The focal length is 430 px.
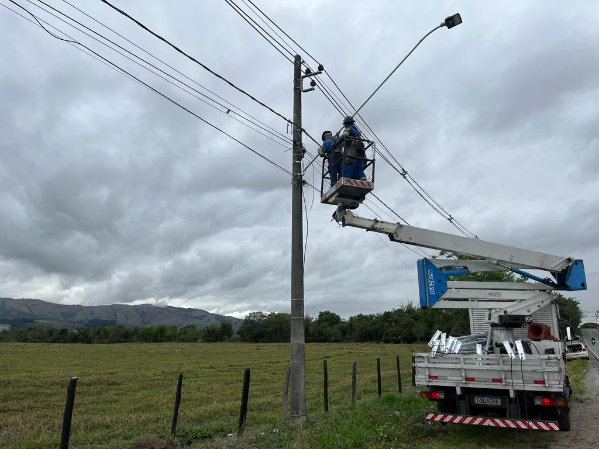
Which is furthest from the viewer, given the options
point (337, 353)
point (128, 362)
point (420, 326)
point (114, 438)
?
point (420, 326)

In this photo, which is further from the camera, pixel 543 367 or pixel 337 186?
pixel 337 186

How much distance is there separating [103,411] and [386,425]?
8.41 m

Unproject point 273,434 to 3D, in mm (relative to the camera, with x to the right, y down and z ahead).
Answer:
(-493, 3979, 8172)

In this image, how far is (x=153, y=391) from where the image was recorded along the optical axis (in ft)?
54.0

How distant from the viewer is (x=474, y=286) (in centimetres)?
1082

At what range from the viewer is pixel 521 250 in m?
10.6

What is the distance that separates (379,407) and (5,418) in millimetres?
9482

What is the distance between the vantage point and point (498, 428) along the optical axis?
349 inches

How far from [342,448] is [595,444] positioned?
4643mm

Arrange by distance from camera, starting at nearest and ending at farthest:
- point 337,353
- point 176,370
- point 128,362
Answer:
point 176,370 → point 128,362 → point 337,353

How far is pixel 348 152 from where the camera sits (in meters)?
9.45

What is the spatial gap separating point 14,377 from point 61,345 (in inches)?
1937

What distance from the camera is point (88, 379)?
64.8ft

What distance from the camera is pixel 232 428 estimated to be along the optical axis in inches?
362

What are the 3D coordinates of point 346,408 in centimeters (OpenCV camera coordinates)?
(119, 472, 1109)

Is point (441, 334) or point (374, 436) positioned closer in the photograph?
point (374, 436)

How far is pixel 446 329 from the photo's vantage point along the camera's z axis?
53969mm

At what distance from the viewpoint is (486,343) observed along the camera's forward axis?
30.7 ft

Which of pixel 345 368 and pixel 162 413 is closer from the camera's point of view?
pixel 162 413

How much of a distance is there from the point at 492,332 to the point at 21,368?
27.7 meters

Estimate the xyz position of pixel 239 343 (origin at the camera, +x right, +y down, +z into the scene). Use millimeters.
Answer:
(-10794, 21430, 77750)

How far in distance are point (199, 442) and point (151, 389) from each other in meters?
10.4
